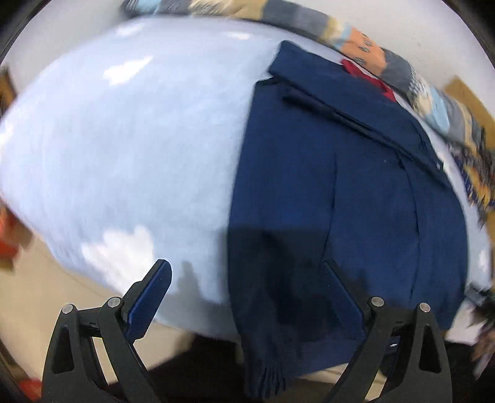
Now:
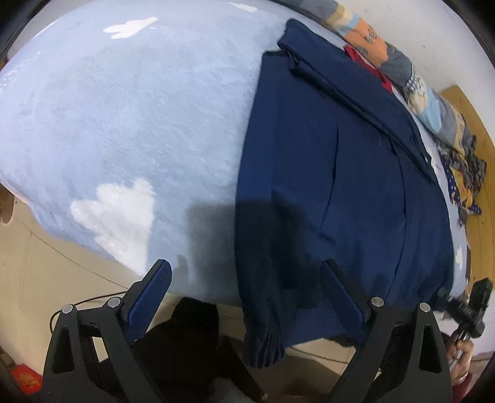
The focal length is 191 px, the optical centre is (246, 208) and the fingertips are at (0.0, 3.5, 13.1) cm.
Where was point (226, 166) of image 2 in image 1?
[217, 211]
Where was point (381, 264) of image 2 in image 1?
[394, 288]
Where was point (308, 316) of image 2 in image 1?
[315, 348]
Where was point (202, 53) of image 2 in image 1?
[194, 92]
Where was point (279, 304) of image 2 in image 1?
[279, 338]
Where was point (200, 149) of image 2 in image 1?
[192, 196]
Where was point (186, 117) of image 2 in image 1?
[178, 163]
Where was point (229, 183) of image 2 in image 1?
[220, 227]
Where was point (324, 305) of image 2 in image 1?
[333, 337]
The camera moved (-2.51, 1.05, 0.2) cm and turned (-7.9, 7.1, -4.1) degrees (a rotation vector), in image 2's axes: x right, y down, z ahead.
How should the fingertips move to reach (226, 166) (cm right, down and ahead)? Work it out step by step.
Same point in image 1: (217, 211)
Lens distortion: small
Without the rotation = (217, 211) rotated by (7.9, -7.1, 4.1) degrees = (193, 181)
Disparity in x = 193 - 226 = -33 px
Pixels from centre = 193 - 246 = -53 px
Depth = (focal length * move right - pixels from centre * move ahead) / disparity = (191 * (-2.51) - (-53) * 0.2) / (-33) = (-479.41 - (-10.6)) / (-33) = -468.81 / (-33) = 14.2 cm
Right of the camera = (x - centre x) * depth / focal length = (226 - 246) * 14.2 / 191 = -1.5 cm
Down from the camera = (y - centre y) * depth / focal length = (166 - 208) * 14.2 / 191 = -3.1 cm
From the fingertips = (right, down, depth) - fingertips = (-1.5, -3.1, 14.2) - (0.0, 3.5, 13.1) = (-1.5, -6.6, 1.1) cm
Would the fingertips close on that exact spot? no
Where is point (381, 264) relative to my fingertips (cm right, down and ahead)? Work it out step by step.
Same point in image 1: (394, 288)
Lens distortion: too large to triangulate
Estimated depth ≈ 17.9 cm
Right of the camera ≈ 16.1 cm
Down from the camera ≈ 6.7 cm
From the fingertips = (right, down, depth) - fingertips = (16.1, 6.7, 17.9) - (0.0, 3.5, 13.1) = (16.1, 3.2, 4.8) cm
Would the fingertips close on that exact spot? no
